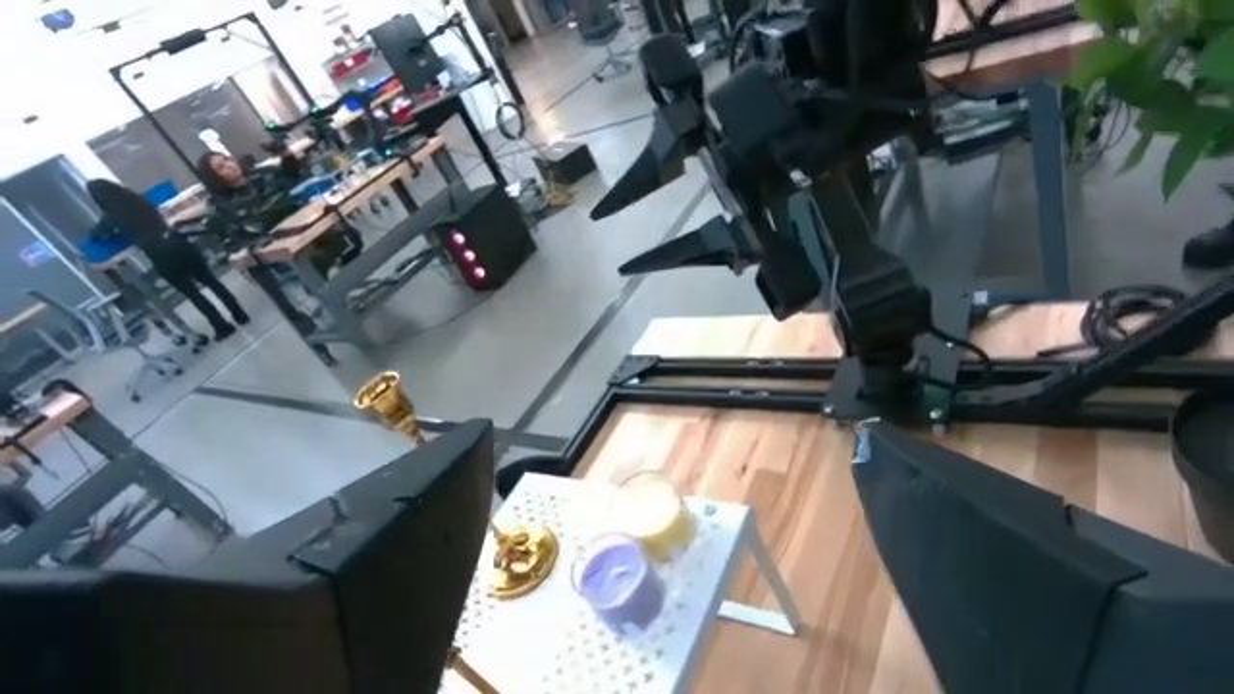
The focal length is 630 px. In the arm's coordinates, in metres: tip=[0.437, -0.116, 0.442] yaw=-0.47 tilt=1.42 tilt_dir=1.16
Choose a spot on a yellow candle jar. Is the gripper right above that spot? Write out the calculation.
Yellow candle jar: at (652, 511)
Where the gripper would land: below the image
Error right in the image ~ -0.074 m
Error up in the image ~ 0.254 m
Image right, in the arm's axes = (cos(yaw), sin(yaw)) = (cos(-0.47), sin(-0.47)) = (0.892, -0.453)
Image up, in the arm's axes = (-sin(yaw), cos(yaw)) = (0.453, 0.892)
Move = error right * image right + error up * image up = -0.074 * (0.892, -0.453) + 0.254 * (0.453, 0.892) = (0.049, 0.260) m
Target = tip + move = (0.437, -0.116) + (0.049, 0.260) = (0.486, 0.144) m
Distance to move = sqrt(0.049**2 + 0.260**2) = 0.265 m
Lined up (within 0.02 m)? 0.265 >= 0.02, so no
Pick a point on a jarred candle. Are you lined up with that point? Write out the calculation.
Jarred candle: at (619, 585)
Where the gripper would land: below the image
Error right in the image ~ -0.099 m
Error up in the image ~ 0.194 m
Image right, in the arm's axes = (cos(yaw), sin(yaw)) = (cos(-0.47), sin(-0.47)) = (0.892, -0.453)
Image up, in the arm's axes = (-sin(yaw), cos(yaw)) = (0.453, 0.892)
Move = error right * image right + error up * image up = -0.099 * (0.892, -0.453) + 0.194 * (0.453, 0.892) = (0.000, 0.218) m
Target = tip + move = (0.437, -0.116) + (0.000, 0.218) = (0.437, 0.102) m
Distance to move = sqrt(0.000**2 + 0.218**2) = 0.218 m
Lined up (within 0.02 m)? 0.218 >= 0.02, so no
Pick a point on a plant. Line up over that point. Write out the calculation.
Plant: at (1159, 64)
Where the gripper would land: below the image
Error right in the image ~ 0.262 m
Error up in the image ~ 0.261 m
Image right, in the arm's axes = (cos(yaw), sin(yaw)) = (cos(-0.47), sin(-0.47)) = (0.892, -0.453)
Image up, in the arm's axes = (-sin(yaw), cos(yaw)) = (0.453, 0.892)
Move = error right * image right + error up * image up = 0.262 * (0.892, -0.453) + 0.261 * (0.453, 0.892) = (0.352, 0.114) m
Target = tip + move = (0.437, -0.116) + (0.352, 0.114) = (0.789, -0.002) m
Distance to move = sqrt(0.352**2 + 0.114**2) = 0.370 m
Lined up before the move (within 0.02 m)? 0.370 >= 0.02, so no
